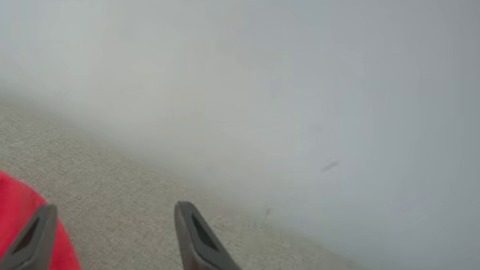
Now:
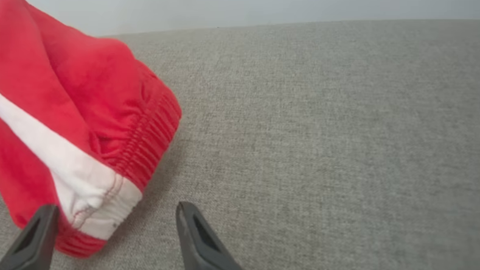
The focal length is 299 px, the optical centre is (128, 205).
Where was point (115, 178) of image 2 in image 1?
out of view
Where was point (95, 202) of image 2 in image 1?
out of view
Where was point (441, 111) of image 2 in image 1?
out of view
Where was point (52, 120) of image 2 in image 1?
out of view
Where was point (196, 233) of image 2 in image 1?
on the gripper
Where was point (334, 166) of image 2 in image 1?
out of view
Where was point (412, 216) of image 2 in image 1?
out of view
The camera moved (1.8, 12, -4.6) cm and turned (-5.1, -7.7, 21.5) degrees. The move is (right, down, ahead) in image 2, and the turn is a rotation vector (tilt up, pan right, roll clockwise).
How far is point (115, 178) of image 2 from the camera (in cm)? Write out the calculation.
Match in image 1: out of view, so can't triangulate
Depth ≈ 10.1 cm
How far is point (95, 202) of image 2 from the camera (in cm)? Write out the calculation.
Match in image 1: out of view, so can't triangulate
Depth ≈ 9.9 cm
